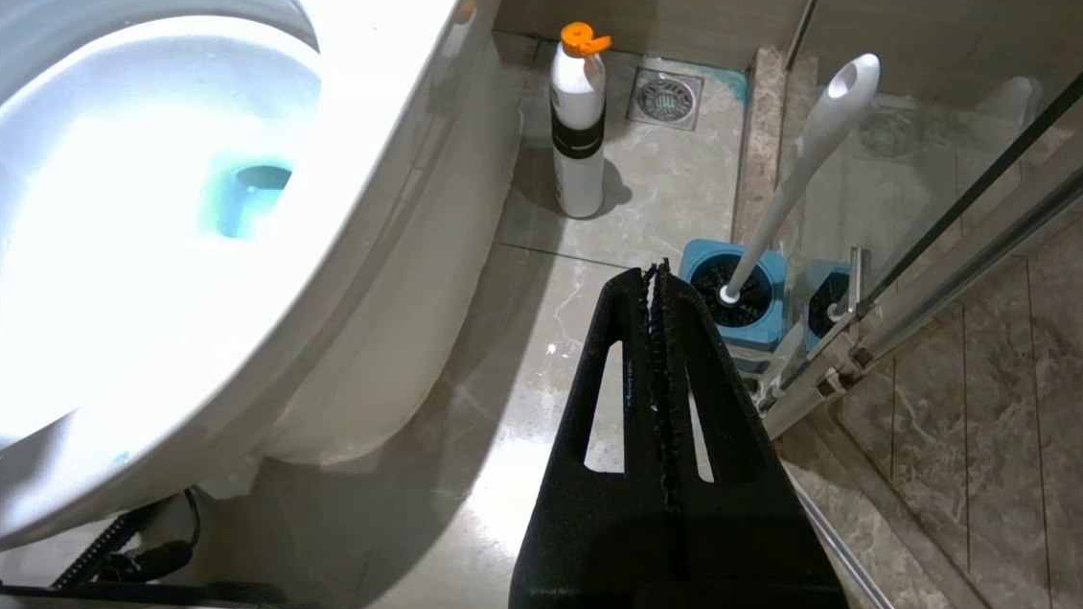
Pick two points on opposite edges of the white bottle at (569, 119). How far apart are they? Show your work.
True size: about 5.5 cm
Edge pixels: (551, 118), (604, 121)
Size in the image = sqrt((604 - 551)^2 + (121 - 118)^2) = 53 px
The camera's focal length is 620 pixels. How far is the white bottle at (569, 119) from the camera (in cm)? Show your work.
Depth = focal length * true size / size in the image = 620 * 5.5 / 53 = 64.3 cm
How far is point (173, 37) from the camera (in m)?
0.48
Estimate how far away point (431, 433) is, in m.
0.70
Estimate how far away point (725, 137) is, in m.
0.85
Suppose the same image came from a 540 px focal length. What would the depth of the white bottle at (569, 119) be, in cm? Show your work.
Depth = focal length * true size / size in the image = 540 * 5.5 / 53 = 56.0 cm
